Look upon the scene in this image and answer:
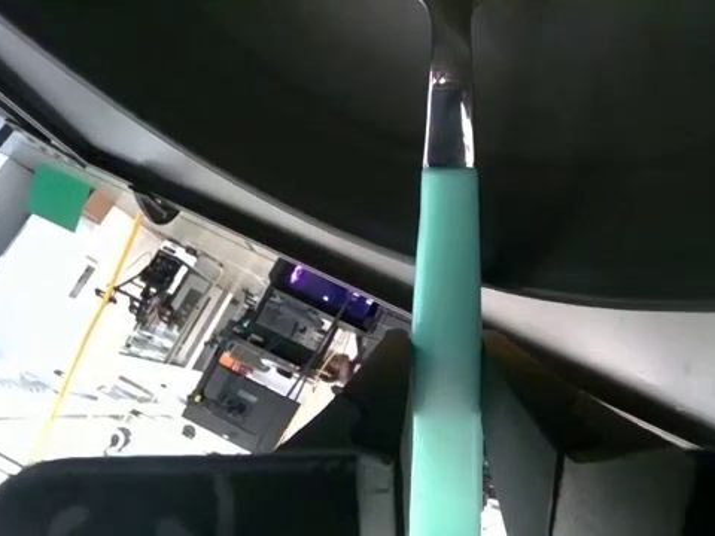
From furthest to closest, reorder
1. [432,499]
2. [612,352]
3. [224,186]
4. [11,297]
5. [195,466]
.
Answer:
1. [11,297]
2. [224,186]
3. [612,352]
4. [432,499]
5. [195,466]

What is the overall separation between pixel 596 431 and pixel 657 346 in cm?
30.9

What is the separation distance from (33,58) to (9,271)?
6339mm

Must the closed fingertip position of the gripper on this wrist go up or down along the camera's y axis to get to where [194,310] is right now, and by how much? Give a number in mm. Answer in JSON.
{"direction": "down", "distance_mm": 487}

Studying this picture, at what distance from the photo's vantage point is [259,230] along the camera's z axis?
1.743ft

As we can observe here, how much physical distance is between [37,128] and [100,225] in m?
6.050

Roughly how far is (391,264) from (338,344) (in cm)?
265.1

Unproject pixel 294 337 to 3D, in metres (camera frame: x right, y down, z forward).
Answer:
(-0.384, 0.431, 3.045)

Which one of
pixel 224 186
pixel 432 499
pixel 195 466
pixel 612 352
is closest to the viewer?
pixel 195 466

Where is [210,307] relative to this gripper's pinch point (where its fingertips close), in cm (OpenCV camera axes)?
(-174.4, 45.0, 579.8)

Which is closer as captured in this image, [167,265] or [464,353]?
[464,353]

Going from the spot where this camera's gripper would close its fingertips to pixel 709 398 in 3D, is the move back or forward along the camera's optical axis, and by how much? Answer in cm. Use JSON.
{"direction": "forward", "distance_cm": 24.9}

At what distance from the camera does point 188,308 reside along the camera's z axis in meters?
5.953

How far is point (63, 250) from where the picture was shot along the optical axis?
581.5 centimetres

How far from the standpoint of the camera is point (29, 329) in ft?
18.816

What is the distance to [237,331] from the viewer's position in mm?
2997

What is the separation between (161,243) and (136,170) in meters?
6.364

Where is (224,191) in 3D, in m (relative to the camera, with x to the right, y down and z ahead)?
(-0.127, -0.074, 0.481)

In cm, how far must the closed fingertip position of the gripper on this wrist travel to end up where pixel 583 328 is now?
28.9

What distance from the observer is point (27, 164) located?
5388 millimetres

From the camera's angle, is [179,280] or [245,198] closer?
[245,198]

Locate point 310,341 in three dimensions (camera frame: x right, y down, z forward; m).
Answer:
(-0.281, 0.456, 3.018)

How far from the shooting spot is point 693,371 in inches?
12.69

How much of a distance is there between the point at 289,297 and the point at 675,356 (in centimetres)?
211.6

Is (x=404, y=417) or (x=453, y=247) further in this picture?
(x=453, y=247)

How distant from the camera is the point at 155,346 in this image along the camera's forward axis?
5.823m

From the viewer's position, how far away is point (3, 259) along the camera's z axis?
5.596 meters
